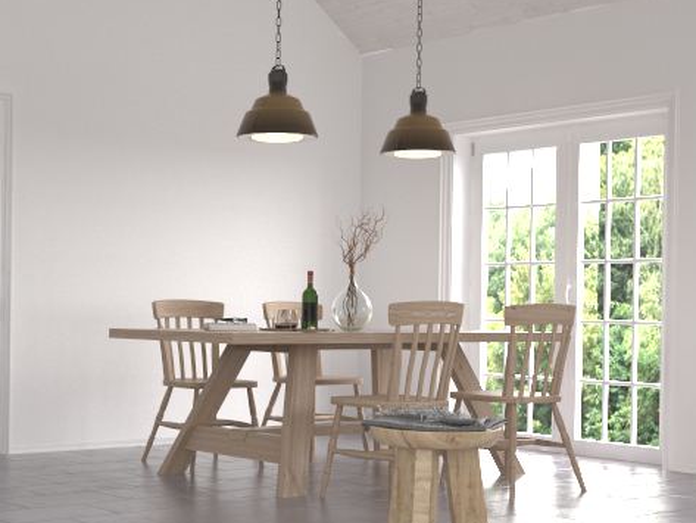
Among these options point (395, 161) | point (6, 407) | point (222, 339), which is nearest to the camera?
point (222, 339)

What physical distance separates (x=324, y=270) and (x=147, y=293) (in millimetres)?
1476

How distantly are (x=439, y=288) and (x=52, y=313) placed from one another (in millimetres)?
2586

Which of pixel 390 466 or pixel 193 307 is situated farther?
pixel 193 307

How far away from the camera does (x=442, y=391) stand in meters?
5.89

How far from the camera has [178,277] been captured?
8141 millimetres

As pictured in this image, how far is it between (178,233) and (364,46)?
2.02m

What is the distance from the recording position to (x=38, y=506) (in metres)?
5.43

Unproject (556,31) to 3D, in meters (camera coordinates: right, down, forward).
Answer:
(1.23, -1.36, 8.05)

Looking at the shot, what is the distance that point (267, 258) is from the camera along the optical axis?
28.3ft

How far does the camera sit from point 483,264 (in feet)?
28.4

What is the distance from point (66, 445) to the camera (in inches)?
297

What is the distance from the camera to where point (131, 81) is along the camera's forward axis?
312 inches

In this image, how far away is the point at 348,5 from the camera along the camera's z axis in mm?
8860

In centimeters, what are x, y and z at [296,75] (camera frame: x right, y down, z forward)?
(-35, -124, 884)

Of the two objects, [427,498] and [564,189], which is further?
[564,189]

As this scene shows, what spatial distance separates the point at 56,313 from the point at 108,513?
2.46m

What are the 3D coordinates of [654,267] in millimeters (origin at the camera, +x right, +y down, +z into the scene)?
(1742, 40, 7751)

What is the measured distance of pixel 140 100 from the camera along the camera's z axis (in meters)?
7.97

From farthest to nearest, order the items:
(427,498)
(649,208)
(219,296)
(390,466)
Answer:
(219,296) → (649,208) → (390,466) → (427,498)

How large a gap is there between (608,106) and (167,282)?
281cm

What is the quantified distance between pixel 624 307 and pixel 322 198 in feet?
7.26

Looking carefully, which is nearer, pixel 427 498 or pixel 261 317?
pixel 427 498
